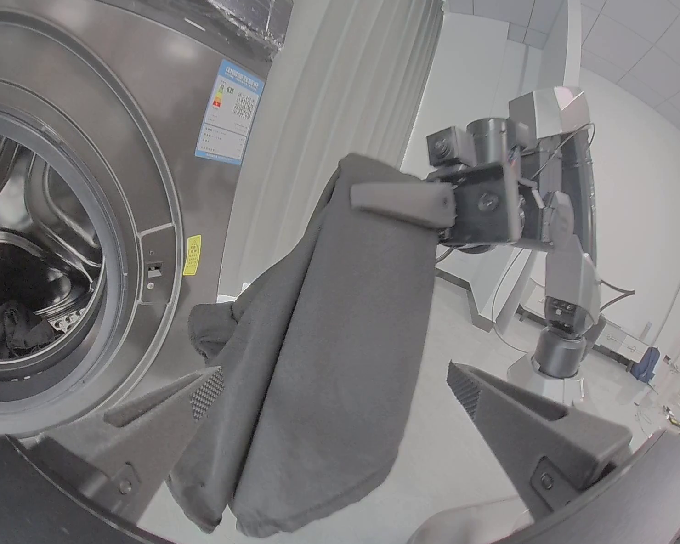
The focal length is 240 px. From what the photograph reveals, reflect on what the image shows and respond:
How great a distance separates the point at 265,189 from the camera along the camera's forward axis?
94.1 centimetres

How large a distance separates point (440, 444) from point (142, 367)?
0.816 meters

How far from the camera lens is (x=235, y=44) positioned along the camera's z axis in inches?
6.64

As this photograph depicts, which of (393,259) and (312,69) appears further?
(312,69)

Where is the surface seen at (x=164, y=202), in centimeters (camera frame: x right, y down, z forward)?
(-18.5, -7.0, 20.8)

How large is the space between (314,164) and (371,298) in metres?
1.082

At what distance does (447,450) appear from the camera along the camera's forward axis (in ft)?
2.056

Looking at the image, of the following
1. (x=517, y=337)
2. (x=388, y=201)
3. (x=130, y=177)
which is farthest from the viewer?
(x=517, y=337)

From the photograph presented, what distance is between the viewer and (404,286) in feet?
0.414

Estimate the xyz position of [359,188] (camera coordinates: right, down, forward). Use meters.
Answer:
(0.010, -0.042, 0.116)

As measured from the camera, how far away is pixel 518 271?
1.423m

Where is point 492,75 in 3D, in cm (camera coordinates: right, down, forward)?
(156.1, -190.9, 165.2)

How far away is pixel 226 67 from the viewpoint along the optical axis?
0.179 metres

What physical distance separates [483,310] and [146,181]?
1871 millimetres

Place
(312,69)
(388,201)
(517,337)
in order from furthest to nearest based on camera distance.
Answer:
(517,337) → (312,69) → (388,201)

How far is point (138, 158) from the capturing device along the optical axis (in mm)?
164

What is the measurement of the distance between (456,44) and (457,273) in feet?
8.067

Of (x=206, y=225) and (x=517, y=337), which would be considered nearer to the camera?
(x=206, y=225)

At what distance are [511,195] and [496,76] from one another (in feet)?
9.265

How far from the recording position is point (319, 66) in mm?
758

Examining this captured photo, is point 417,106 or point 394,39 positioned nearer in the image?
point 394,39

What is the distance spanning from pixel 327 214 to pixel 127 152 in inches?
8.07

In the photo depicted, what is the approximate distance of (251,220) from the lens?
884 millimetres
